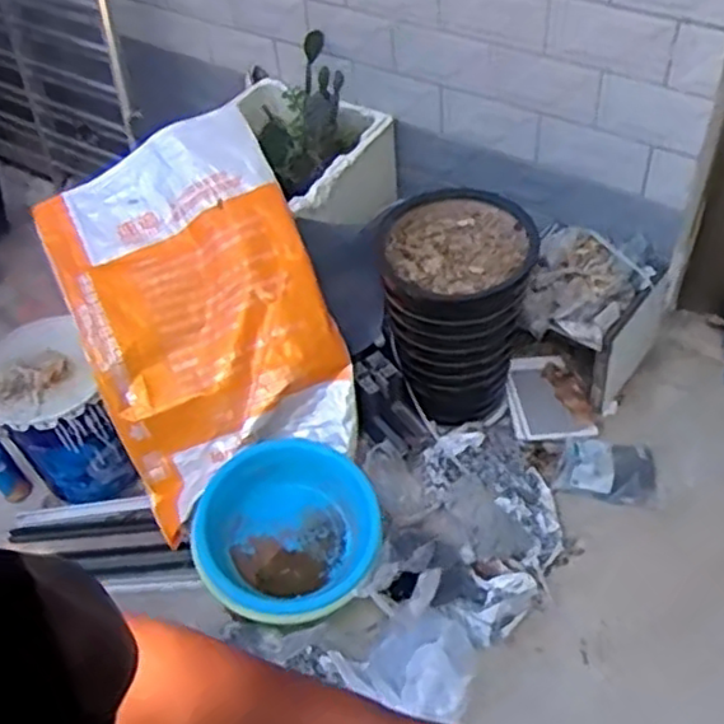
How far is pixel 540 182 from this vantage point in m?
1.863

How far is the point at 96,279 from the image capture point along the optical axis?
1.760 meters

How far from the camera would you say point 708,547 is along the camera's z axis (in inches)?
63.24

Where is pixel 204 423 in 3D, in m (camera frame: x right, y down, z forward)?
(-0.335, 0.130, 1.704)

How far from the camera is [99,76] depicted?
2.524 m

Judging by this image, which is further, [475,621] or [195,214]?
[195,214]

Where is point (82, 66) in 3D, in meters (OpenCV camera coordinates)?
(-0.864, -0.911, 2.498)

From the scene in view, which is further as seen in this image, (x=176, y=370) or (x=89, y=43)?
(x=89, y=43)

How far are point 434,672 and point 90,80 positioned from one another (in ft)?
6.763

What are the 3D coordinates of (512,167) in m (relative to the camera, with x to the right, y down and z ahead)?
(0.352, -0.456, 1.881)

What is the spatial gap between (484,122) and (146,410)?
100.7cm

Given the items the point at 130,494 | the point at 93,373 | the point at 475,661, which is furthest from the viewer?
the point at 130,494

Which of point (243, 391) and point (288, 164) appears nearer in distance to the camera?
point (243, 391)

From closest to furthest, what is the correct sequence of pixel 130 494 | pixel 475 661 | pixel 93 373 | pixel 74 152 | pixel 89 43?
pixel 475 661 < pixel 93 373 < pixel 130 494 < pixel 89 43 < pixel 74 152

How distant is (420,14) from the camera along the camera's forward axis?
1.810 metres

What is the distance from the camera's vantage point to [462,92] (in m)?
1.864

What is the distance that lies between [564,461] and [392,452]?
1.251 feet

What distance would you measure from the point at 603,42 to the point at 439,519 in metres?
1.032

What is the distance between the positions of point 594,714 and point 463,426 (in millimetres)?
652

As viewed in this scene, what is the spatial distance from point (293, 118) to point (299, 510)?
1.051 meters

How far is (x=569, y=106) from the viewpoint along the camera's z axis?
173.5 centimetres

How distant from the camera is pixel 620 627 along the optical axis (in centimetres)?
155.3

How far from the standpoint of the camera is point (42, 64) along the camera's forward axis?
8.346 ft
